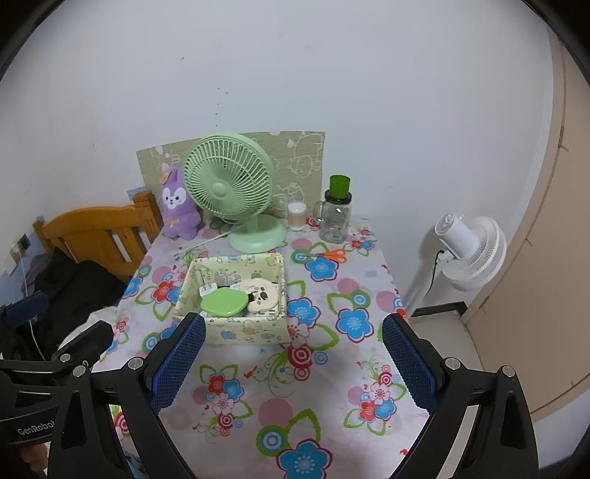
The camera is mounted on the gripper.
Tell me which of pixel 134,299 and pixel 423,330 is more distant from the lens. Answer in a sentence.
Answer: Pixel 423,330 lies farther out.
What depth would a depth sensor at the camera report for pixel 243,411? Roughly is fine. Tell me briefly.
Answer: About 0.31 m.
In this photo, does pixel 129,157 lie less than 0.2 m from the point the shot was taken from?
Answer: no
Give me the depth of pixel 390,331. Roughly is fine. Answer in a sentence.
Answer: I'd say 0.10 m.
how far is pixel 273,74 from pixel 134,299 in real life
Roughly is fine. Answer in a sentence.
Answer: They're about 0.68 m apart.
How far away from the viewer does pixel 410,405 sit? Roughly is fine. Tell me briefly.
Answer: Somewhere near 0.30 m.
From pixel 243,411, how far is pixel 410,405? Roughly is fine. Answer in a sentence.
Answer: It's about 0.29 m.
